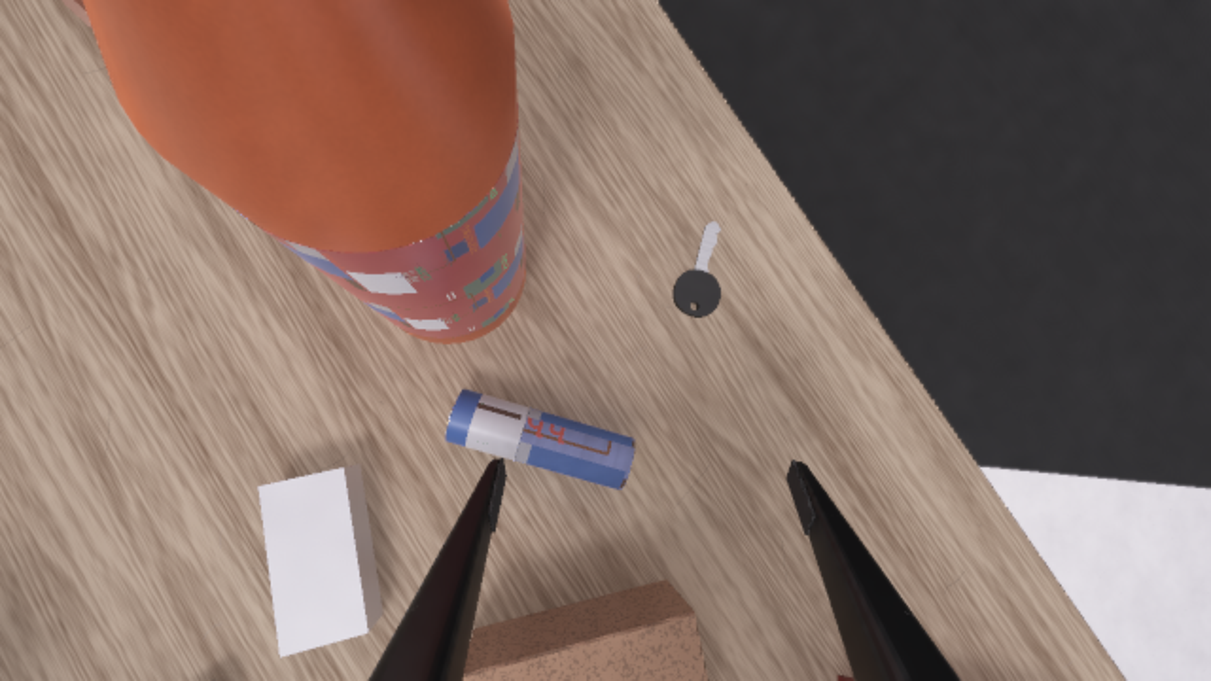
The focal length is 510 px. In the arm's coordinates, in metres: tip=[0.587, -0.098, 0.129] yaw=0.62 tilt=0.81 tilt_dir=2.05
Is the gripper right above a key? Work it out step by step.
Key: at (699, 280)
Where the gripper would land if lowered vertically: (611, 454)
Offset right in the image ≈ 0.042 m
Offset up in the image ≈ 0.074 m
Image right, in the arm's axes = (cos(yaw), sin(yaw)) = (cos(0.62), sin(0.62)) = (0.814, 0.581)
Image up, in the arm's axes = (-sin(yaw), cos(yaw)) = (-0.581, 0.814)
Move = offset right * image right + offset up * image up = 0.042 * (0.814, 0.581) + 0.074 * (-0.581, 0.814) = (-0.009, 0.085) m
Goal = tip + move = (0.587, -0.098) + (-0.009, 0.085) = (0.578, -0.013) m
Distance to move = sqrt((-0.009)^2 + 0.085^2) = 0.085 m
Lined up (within 0.02 m)? 0.085 >= 0.02, so no
